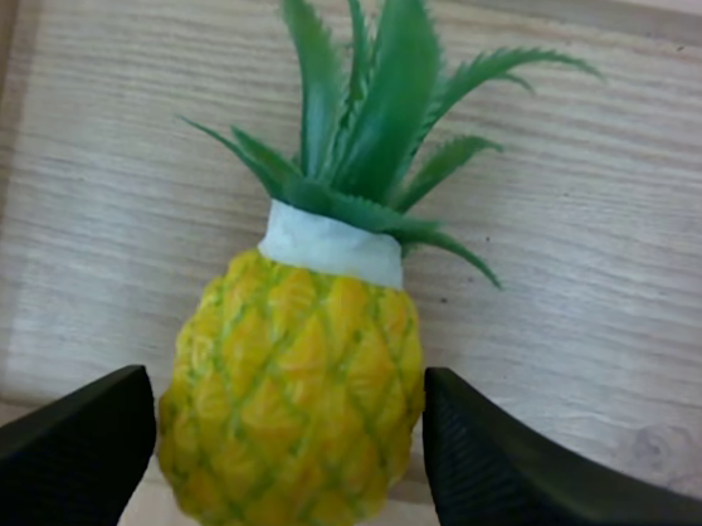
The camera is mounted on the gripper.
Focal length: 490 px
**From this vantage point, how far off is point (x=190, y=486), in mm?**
approximately 97 millimeters

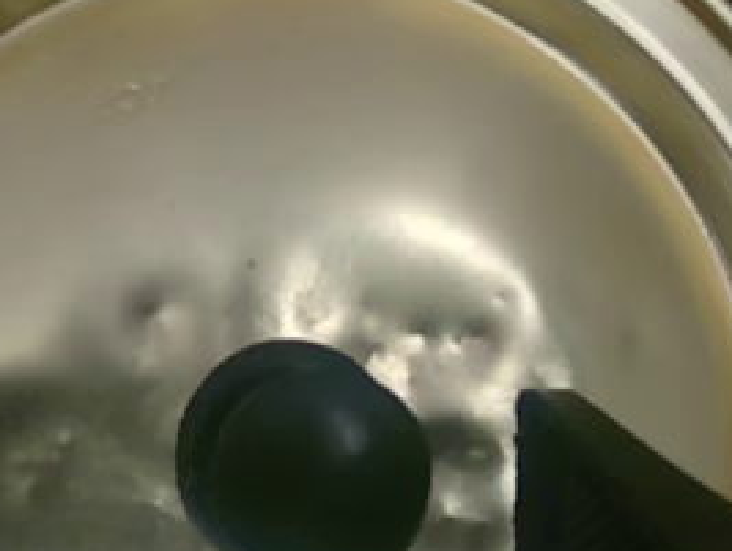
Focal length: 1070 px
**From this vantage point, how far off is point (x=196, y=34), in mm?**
approximately 146 millimeters

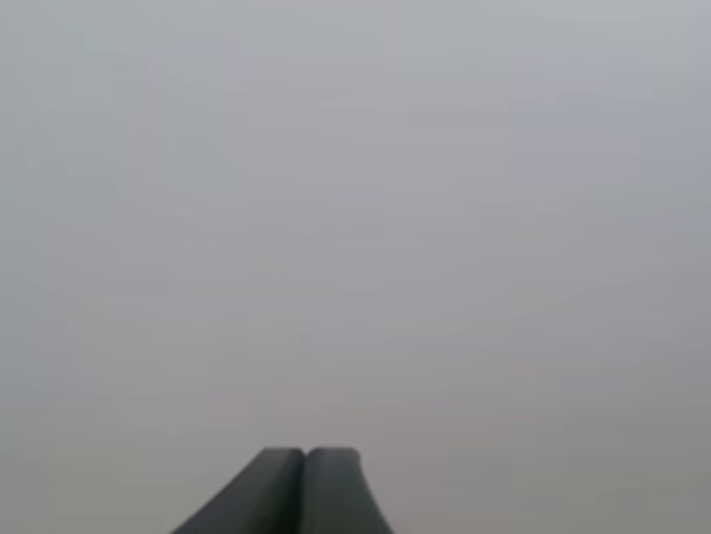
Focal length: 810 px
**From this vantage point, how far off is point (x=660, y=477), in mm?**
approximately 438 millimeters

